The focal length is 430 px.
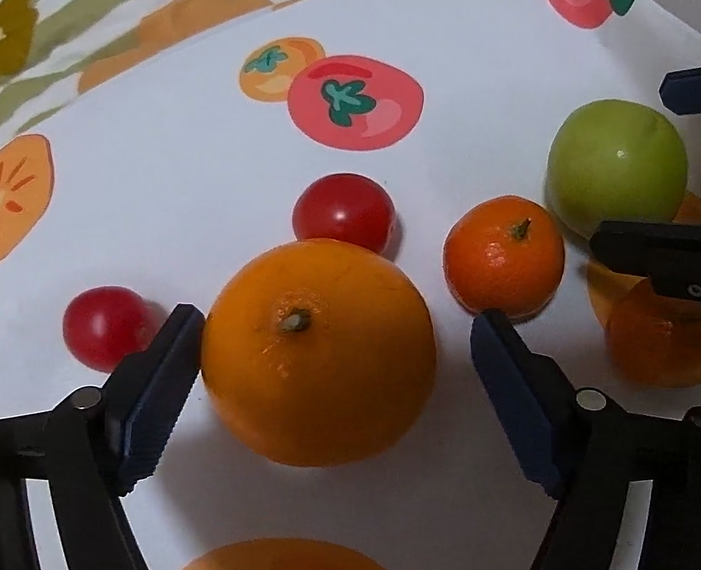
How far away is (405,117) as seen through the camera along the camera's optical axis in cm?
17.3

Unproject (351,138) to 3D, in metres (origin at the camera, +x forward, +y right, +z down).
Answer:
(0.170, 0.001, -0.060)

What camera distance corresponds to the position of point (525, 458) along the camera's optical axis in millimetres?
79

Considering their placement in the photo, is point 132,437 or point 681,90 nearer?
point 132,437

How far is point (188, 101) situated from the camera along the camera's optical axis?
0.609 feet

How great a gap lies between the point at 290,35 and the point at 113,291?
0.161m

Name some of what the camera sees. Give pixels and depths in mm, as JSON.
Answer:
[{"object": "white printed cloth", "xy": [174, 191], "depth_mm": 166}, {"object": "mandarin", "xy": [503, 256], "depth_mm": 117}, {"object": "large orange", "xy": [318, 351], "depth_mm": 91}]

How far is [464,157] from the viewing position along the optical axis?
0.536ft

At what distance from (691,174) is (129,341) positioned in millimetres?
242

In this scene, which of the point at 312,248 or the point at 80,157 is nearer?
the point at 312,248

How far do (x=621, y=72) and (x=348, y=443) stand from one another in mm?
213

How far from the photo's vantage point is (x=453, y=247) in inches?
4.98

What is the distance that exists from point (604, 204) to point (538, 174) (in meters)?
0.048

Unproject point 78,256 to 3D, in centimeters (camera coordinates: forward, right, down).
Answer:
(15.7, -11.5, -0.7)

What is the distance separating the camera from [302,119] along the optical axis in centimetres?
17.5

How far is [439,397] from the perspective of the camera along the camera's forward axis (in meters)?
0.132

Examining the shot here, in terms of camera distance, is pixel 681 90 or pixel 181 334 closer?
pixel 181 334

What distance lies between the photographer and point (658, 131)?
104 millimetres
